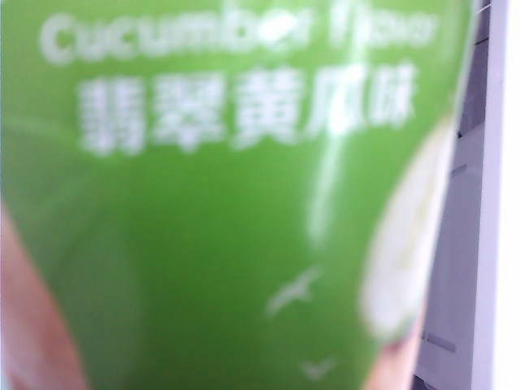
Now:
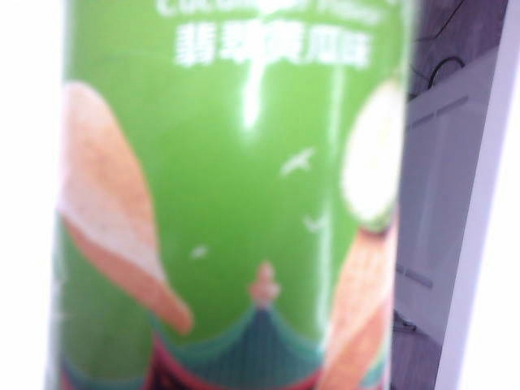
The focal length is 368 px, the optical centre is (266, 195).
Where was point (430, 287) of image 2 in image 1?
[453, 351]
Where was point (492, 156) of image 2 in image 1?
[491, 221]
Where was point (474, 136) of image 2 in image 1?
[478, 201]
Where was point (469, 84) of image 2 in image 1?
[466, 153]
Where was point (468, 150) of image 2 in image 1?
[473, 214]
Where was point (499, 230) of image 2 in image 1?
[506, 290]
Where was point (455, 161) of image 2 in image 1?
[462, 224]
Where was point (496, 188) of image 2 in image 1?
[498, 251]
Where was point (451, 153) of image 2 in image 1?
[458, 216]
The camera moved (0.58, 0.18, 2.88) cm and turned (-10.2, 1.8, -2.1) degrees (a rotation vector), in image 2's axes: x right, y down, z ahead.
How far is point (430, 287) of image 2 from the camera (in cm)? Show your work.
Same point in image 1: (453, 351)
Lens distortion: small
Corrected for the turn = (453, 351) rotated by (10.2, -1.8, 2.1) degrees = (424, 283)
Disparity in x = 424 − 430 = -6 px, too small to triangulate
Estimated depth ≈ 44.4 cm
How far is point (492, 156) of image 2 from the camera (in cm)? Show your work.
Same point in image 1: (491, 221)
Lens distortion: small
Corrected for the turn = (491, 221) rotated by (10.2, -1.8, 2.1) degrees = (476, 163)
Disparity in x = 476 − 492 = -16 px
Pixels from centre = 476 − 266 = 210 px
Depth = (focal length × move right − pixels from centre × move ahead) / disparity = (368 × 0.58 − 210 × 2.88) / (-16) = (213.44 − 604.8) / (-16) = -391.36 / (-16) = 24.5 cm
